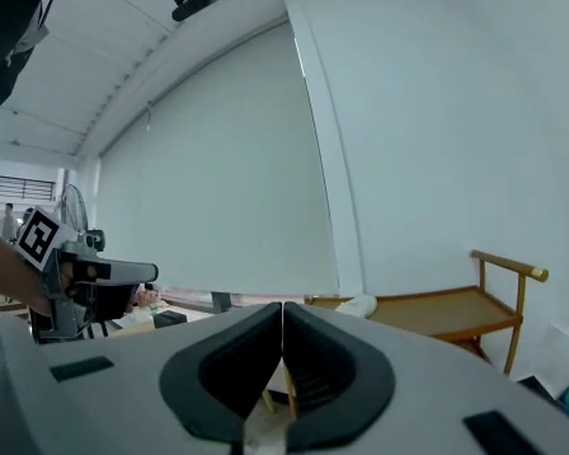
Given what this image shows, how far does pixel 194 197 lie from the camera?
49.37 inches

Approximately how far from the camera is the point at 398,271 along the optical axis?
2.223 ft

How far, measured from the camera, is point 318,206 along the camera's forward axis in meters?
0.946

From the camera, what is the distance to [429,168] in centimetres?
61.3

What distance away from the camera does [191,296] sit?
1.386 meters

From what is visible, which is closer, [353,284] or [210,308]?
[353,284]

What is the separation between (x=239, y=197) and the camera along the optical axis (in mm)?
1111

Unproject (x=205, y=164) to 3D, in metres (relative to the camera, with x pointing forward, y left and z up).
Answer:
(1.217, 0.544, 0.424)

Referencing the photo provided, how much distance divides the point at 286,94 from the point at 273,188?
0.582 m

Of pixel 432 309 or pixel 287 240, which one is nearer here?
pixel 432 309

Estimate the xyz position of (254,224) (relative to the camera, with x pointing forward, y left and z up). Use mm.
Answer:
(1075, 168, 17)

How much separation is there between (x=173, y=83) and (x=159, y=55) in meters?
0.303

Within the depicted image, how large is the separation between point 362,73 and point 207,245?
130.7cm

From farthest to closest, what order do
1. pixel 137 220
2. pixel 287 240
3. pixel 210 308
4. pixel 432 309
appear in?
pixel 137 220 > pixel 210 308 > pixel 287 240 > pixel 432 309

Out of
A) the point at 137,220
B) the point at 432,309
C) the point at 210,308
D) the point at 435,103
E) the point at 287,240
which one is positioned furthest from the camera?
the point at 137,220

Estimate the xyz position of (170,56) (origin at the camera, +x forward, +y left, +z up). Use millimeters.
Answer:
(1143, 987, 1441)

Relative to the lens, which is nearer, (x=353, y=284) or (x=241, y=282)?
(x=353, y=284)

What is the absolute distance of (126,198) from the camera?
1.680m

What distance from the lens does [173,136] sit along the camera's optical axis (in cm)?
136.4

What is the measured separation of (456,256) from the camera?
580mm

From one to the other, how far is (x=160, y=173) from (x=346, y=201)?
1.495 meters

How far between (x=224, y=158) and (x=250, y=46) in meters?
0.927

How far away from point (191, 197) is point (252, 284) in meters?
0.732
